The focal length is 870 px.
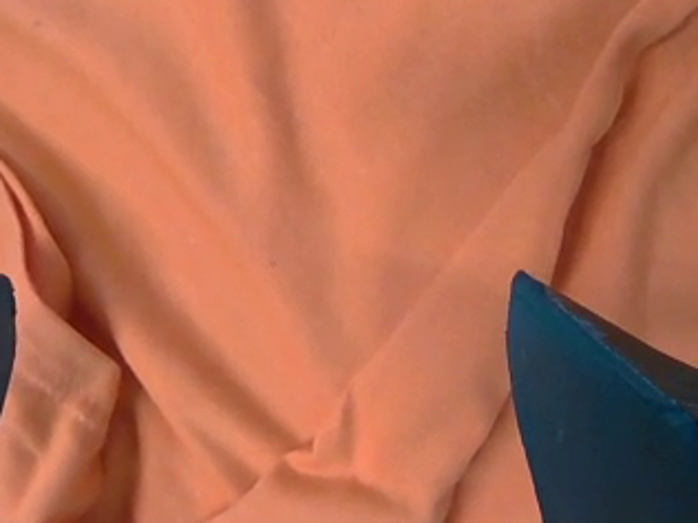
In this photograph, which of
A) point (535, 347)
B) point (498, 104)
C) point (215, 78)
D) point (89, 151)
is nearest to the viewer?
point (535, 347)

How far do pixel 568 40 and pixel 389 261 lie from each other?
0.073 meters

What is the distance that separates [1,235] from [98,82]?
6.7 centimetres

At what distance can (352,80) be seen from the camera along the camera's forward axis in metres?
0.226

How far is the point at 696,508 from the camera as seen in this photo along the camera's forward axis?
0.084 metres

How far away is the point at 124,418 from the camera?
10.82 inches

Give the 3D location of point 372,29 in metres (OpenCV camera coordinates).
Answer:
(0.006, -0.060, 0.221)

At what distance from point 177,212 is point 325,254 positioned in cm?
4.8

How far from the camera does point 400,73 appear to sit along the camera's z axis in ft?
0.726

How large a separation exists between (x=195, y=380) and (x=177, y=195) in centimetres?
5.6

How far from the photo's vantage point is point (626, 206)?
210mm

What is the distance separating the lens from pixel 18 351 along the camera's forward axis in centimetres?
25.2

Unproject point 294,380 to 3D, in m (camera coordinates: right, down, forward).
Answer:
(-0.016, 0.034, 0.255)

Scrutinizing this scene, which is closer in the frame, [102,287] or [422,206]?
[422,206]

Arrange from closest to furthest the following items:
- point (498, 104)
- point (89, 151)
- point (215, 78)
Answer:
point (498, 104)
point (215, 78)
point (89, 151)

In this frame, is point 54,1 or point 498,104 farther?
point 54,1

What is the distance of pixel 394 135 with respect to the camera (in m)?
0.226

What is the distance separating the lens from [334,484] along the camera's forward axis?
0.845 ft

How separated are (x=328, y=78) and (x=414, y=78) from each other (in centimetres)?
2.4

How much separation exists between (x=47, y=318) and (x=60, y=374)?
18mm

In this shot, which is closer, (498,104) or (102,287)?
(498,104)

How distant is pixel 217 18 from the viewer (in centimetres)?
23.6

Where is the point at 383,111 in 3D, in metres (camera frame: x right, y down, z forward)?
(0.009, -0.039, 0.225)
